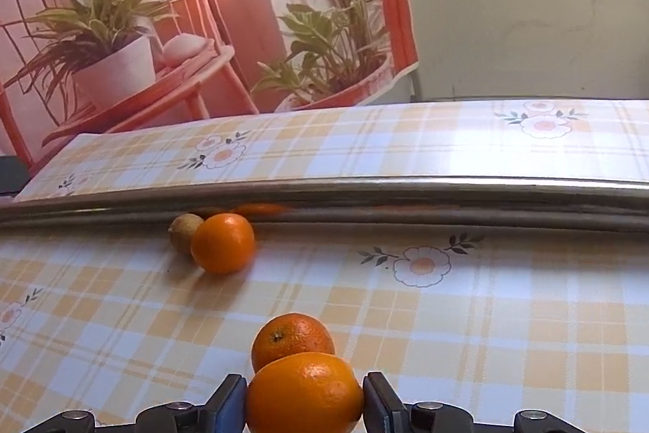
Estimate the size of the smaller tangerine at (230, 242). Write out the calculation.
True span ≈ 4.0 cm
Edges: (190, 246), (255, 241)
Apparent span = √((255 - 190)² + (246 - 241)²) = 65 px
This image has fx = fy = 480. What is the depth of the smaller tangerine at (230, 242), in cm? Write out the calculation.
Depth = focal length · true span / apparent span = 480 · 4.0 / 65 = 29.5 cm
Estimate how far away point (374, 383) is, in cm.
12.2
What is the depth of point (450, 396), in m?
0.195
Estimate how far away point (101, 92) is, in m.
0.681
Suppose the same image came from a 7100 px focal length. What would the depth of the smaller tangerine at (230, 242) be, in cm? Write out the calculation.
Depth = focal length · true span / apparent span = 7100 · 4.0 / 65 = 436.9 cm
